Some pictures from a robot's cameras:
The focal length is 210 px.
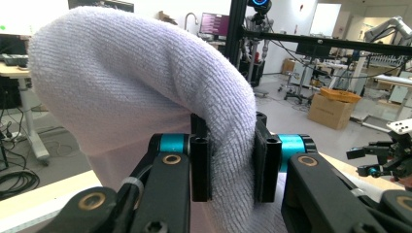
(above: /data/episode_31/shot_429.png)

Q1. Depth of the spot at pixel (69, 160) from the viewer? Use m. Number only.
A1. 1.46

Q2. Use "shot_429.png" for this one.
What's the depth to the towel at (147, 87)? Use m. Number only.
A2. 0.09

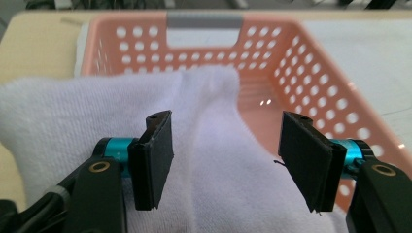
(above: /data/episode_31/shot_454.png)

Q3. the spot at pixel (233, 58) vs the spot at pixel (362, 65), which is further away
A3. spot at pixel (362, 65)

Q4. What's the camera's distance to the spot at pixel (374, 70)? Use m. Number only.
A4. 0.34

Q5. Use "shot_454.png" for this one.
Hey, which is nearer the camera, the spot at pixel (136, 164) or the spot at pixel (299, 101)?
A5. spot at pixel (136, 164)

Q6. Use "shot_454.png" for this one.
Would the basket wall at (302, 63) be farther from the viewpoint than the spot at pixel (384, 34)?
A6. No.

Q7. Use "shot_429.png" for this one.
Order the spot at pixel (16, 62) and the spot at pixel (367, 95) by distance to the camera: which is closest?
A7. spot at pixel (16, 62)

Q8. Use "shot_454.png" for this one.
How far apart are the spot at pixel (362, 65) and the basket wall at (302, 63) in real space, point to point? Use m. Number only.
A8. 0.20

